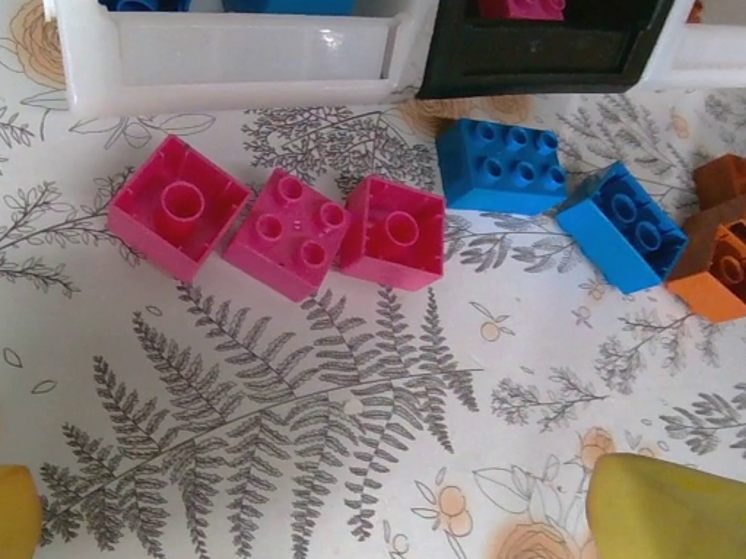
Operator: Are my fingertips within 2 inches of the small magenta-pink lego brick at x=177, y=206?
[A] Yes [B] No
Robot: B
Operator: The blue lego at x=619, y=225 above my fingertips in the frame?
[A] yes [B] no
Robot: A
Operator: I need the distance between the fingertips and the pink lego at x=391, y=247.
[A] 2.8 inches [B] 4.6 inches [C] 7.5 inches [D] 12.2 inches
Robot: B
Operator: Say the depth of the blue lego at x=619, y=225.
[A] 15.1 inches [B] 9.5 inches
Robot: B
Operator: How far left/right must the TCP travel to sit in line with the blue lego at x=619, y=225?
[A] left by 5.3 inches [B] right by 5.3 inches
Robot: B
